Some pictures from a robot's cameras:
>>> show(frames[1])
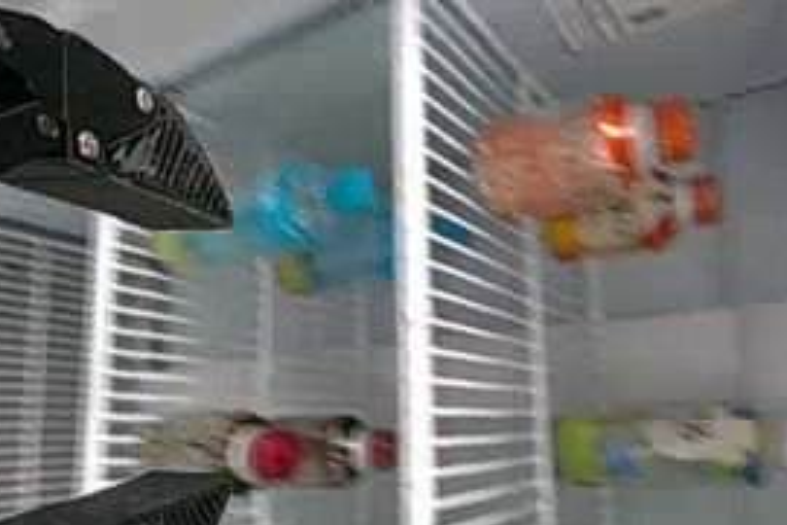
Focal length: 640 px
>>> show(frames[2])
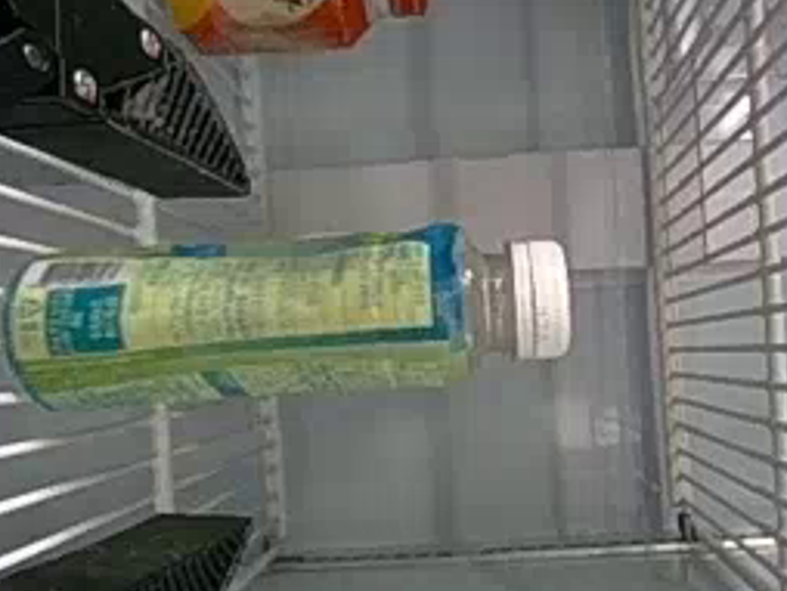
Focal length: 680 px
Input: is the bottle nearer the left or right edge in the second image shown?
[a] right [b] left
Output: [b] left
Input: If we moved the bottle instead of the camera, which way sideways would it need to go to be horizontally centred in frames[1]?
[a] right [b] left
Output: [b] left
